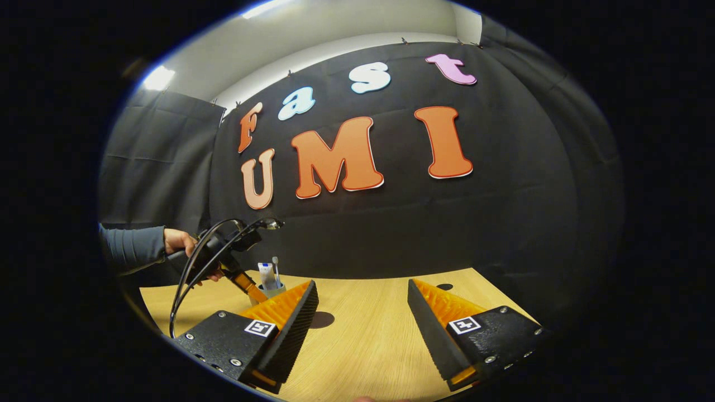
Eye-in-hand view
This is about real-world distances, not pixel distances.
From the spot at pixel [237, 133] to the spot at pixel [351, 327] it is 128.0 cm.
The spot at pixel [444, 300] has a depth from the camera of 10.0 cm.
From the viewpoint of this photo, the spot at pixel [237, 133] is 87.7 cm away.
